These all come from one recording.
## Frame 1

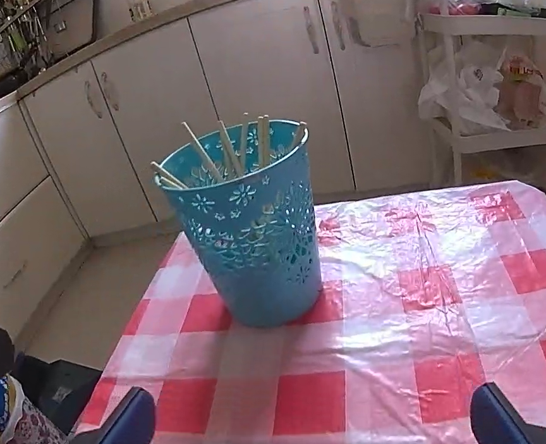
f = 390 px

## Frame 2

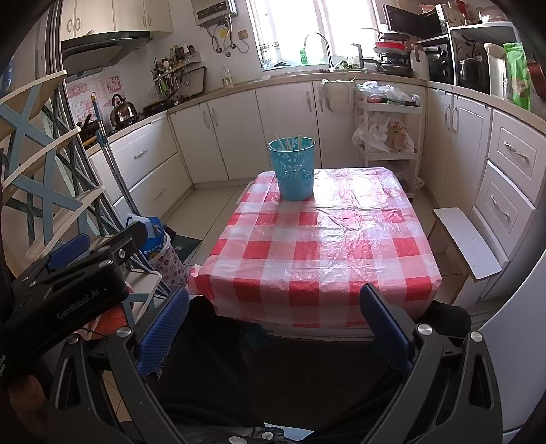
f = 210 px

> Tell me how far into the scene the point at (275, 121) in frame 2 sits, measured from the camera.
The camera is 50.2 inches from the point at (275, 121) in frame 2.
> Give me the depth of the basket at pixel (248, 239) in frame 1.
I'd say 11.6 inches.
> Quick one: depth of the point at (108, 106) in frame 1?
The camera is 47.8 inches from the point at (108, 106) in frame 1.
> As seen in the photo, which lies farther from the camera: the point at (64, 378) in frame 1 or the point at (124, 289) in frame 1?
My answer is the point at (124, 289) in frame 1.
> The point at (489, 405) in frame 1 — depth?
Somewhere near 3.4 inches.
